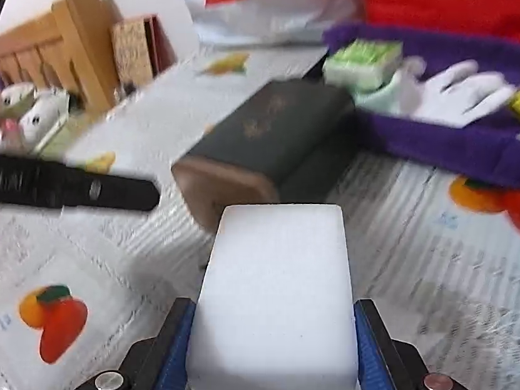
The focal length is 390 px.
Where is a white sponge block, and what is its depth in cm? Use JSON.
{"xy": [274, 330], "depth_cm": 10.8}
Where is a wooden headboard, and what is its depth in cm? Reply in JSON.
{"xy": [62, 48], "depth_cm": 92.7}
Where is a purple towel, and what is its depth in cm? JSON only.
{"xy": [486, 153], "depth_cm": 24.1}
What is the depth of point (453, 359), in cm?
17.5
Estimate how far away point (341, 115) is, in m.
0.26
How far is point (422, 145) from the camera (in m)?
0.27
